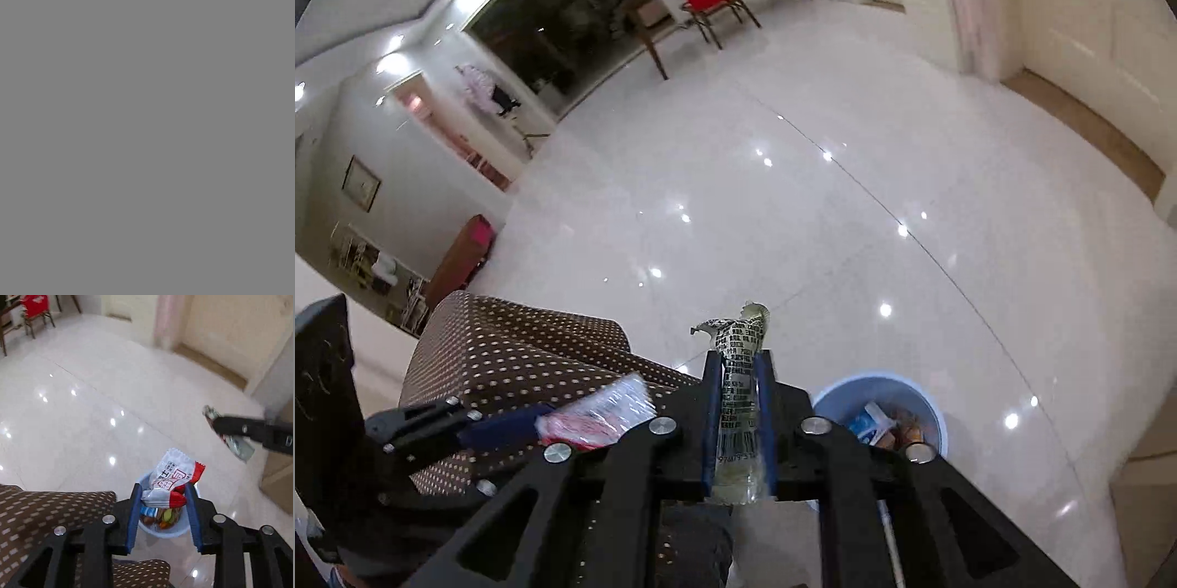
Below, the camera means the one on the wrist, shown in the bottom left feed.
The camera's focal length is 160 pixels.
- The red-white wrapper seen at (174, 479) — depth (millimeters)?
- 126 millimeters
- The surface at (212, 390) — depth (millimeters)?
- 1210 millimeters
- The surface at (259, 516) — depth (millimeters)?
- 743 millimeters
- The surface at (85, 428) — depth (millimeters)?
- 969 millimeters
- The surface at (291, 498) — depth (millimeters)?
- 652 millimeters
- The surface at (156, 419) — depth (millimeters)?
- 1029 millimeters
